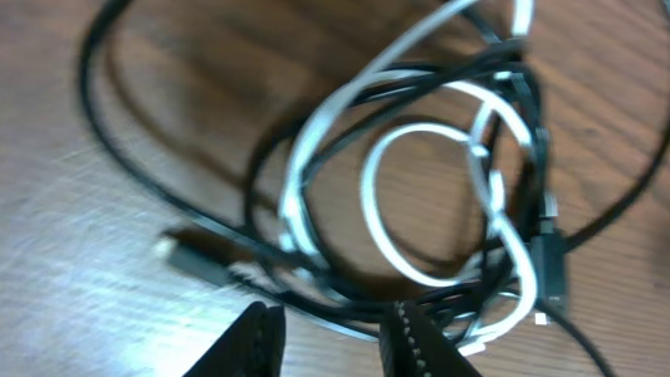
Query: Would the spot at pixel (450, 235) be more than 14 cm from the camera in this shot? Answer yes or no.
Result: Yes
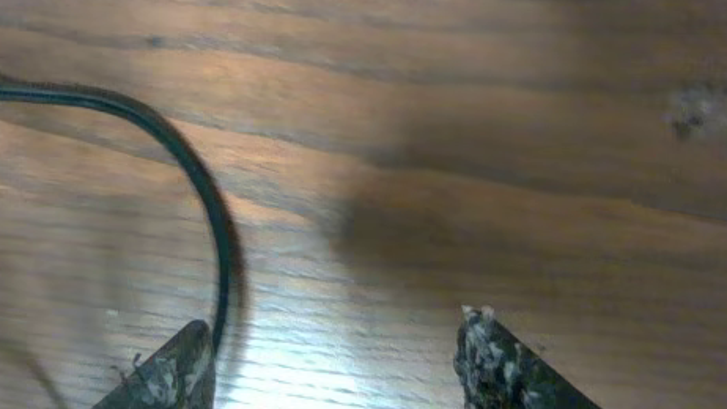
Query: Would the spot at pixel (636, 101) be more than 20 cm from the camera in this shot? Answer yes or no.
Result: No
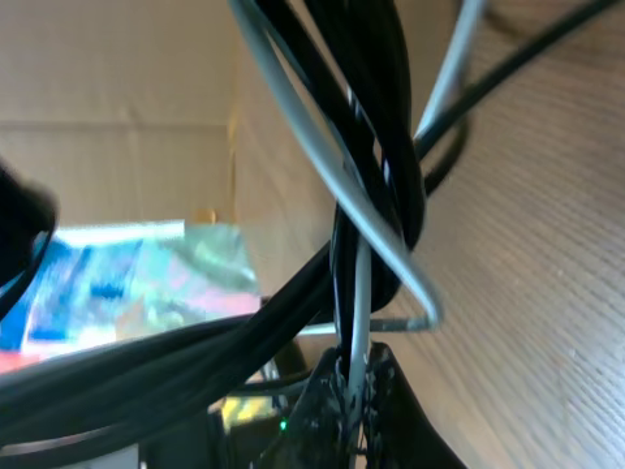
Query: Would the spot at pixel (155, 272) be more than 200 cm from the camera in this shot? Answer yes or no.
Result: No
